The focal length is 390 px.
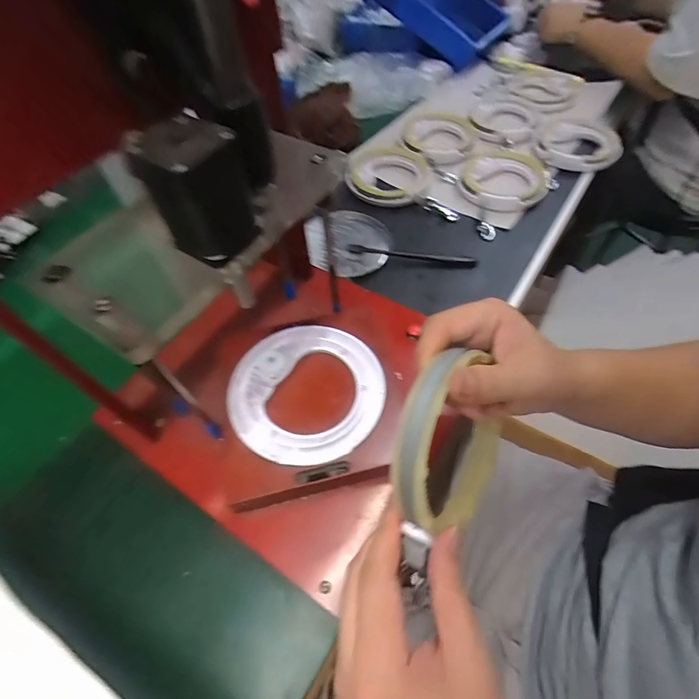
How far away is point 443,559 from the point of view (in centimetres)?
22.7

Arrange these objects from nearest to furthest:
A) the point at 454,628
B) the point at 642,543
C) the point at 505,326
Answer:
the point at 454,628 < the point at 505,326 < the point at 642,543

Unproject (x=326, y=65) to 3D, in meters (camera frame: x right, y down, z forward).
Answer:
(-0.051, -0.643, 0.880)

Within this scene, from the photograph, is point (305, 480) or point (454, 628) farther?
point (305, 480)

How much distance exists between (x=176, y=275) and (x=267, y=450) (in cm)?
15.9

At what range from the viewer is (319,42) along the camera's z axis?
950 mm

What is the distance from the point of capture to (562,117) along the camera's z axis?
0.705 m

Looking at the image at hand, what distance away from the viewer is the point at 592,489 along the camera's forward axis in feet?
1.657

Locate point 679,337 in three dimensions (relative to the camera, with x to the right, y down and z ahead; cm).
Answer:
(71.3, -2.5, 83.9)

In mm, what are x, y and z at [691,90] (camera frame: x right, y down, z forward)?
(618, -468, 702)

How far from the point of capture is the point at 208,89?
0.660 ft

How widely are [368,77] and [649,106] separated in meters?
0.582

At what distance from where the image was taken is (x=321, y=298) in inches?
17.02

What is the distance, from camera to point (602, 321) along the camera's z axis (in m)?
0.923

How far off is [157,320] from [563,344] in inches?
39.41

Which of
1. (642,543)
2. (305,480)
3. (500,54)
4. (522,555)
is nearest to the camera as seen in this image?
(305,480)

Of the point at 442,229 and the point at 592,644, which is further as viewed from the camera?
the point at 442,229

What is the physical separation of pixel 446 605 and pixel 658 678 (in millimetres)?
210

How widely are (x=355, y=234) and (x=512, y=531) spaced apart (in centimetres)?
44.7

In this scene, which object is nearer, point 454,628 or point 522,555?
point 454,628

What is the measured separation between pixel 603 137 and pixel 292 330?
66.2cm

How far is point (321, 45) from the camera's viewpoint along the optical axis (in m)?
0.955

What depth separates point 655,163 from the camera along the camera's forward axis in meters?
0.926
